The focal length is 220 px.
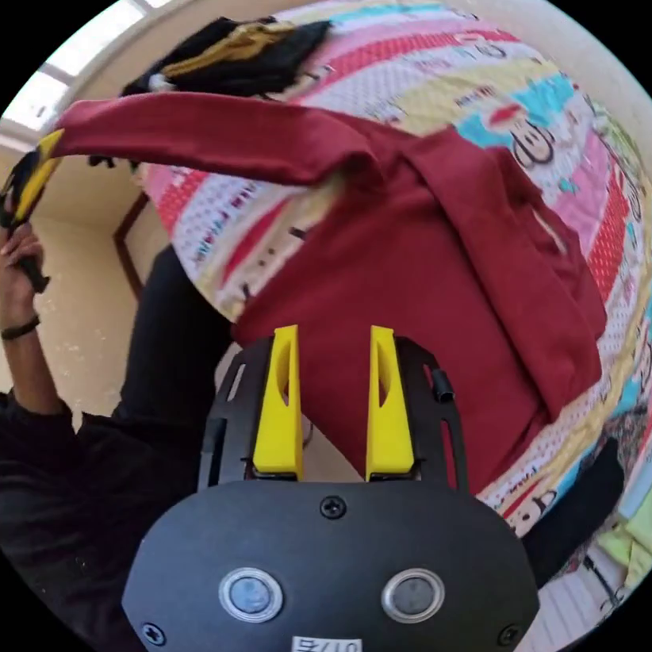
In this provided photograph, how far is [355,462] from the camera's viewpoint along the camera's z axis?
247 millimetres

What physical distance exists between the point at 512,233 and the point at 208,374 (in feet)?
1.684

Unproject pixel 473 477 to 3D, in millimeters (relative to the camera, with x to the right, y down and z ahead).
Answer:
(204, 207, 221)

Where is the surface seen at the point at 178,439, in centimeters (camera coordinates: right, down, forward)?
(-26.7, 19.9, 31.5)

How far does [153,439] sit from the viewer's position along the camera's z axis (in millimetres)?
288

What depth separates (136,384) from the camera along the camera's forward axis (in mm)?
292

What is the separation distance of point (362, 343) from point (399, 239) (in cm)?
13.7

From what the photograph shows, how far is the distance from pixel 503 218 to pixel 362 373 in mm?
268

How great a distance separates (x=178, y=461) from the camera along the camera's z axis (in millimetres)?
296

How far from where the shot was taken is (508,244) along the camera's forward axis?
21.2 centimetres

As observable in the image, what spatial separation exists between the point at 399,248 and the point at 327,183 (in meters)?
0.130

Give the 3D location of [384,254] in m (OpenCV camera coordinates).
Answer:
(0.070, -0.088, 0.258)

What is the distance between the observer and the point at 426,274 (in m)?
0.249

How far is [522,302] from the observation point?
21.3 cm

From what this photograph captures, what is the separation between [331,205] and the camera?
0.259 m

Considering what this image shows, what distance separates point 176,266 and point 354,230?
29.4 centimetres

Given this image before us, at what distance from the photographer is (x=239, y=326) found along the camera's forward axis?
28.0 centimetres
